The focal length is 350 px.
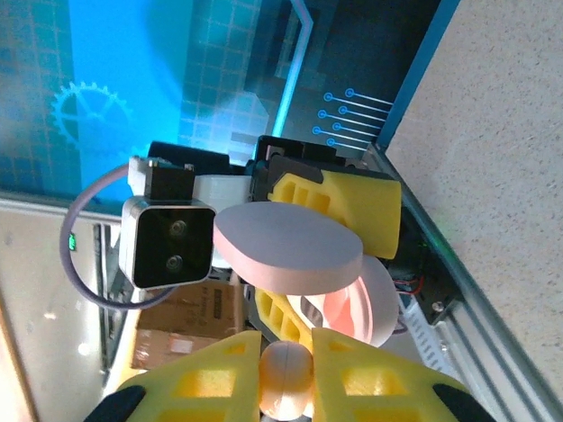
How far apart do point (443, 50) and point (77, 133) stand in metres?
0.69

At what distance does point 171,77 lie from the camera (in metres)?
0.66

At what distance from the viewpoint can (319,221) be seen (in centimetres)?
12.1

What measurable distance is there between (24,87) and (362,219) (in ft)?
2.48

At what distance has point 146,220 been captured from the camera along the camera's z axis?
6.28 inches

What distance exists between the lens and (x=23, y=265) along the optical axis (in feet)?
10.19

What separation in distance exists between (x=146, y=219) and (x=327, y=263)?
9.9 cm

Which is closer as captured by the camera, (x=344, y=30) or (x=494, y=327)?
(x=494, y=327)

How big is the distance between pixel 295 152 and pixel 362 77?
56.4cm

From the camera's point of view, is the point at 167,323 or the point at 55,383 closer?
the point at 167,323

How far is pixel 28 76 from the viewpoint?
0.63m

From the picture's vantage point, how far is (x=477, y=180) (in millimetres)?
456

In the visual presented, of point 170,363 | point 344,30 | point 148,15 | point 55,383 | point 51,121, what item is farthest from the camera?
point 55,383

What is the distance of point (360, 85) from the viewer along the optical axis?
69.9 cm

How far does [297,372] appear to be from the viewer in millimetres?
84

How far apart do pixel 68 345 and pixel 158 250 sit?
14.681ft

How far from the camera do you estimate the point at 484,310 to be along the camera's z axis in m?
0.42

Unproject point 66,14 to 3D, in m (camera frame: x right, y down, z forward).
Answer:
(-0.356, -0.325, 0.582)

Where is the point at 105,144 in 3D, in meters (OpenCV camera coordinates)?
(-0.360, -0.136, 0.719)

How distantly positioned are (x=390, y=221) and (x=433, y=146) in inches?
18.98

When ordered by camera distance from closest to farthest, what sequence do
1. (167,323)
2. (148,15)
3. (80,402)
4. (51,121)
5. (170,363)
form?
(170,363) → (148,15) → (51,121) → (167,323) → (80,402)

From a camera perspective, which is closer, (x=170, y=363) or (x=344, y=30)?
(x=170, y=363)

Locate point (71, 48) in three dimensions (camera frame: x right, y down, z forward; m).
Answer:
(-0.366, -0.284, 0.613)
